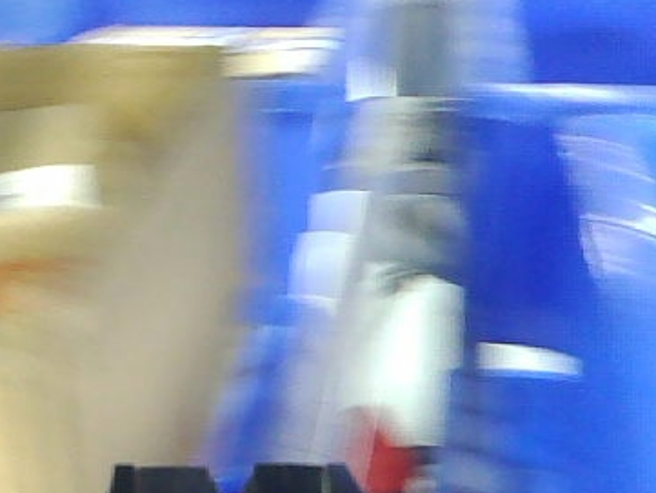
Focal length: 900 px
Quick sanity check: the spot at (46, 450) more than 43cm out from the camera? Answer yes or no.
No.
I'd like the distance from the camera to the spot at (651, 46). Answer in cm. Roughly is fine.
85cm.
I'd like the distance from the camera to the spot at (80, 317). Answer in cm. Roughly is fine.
24cm.
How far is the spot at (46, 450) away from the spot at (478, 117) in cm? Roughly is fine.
35cm.
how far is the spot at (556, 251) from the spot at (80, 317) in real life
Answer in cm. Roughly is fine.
33cm.
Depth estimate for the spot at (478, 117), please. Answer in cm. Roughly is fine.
52cm.
